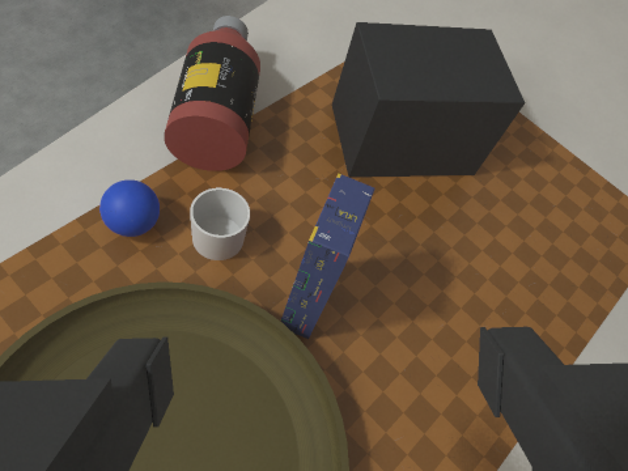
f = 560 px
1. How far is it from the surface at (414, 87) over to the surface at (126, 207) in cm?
21.9 cm.
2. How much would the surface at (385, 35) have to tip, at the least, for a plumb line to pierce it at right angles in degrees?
0°.
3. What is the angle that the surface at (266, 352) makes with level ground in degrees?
26°.
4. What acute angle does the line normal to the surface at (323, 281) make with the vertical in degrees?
90°.
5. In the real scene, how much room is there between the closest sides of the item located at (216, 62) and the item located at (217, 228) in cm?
4.0 cm.
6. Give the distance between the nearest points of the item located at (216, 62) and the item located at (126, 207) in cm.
4.0 cm.
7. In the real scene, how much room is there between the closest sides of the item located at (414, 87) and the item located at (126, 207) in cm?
15.7 cm.
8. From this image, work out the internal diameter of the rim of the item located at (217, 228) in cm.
3.7 cm.
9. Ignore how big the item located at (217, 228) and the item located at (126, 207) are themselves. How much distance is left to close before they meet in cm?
2.3 cm.
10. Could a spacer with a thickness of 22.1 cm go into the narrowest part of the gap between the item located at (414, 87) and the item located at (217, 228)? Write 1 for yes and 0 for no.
0
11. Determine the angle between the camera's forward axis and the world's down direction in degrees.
33°.
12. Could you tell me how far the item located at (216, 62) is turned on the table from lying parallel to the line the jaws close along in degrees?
85°.
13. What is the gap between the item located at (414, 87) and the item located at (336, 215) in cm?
9.9 cm.
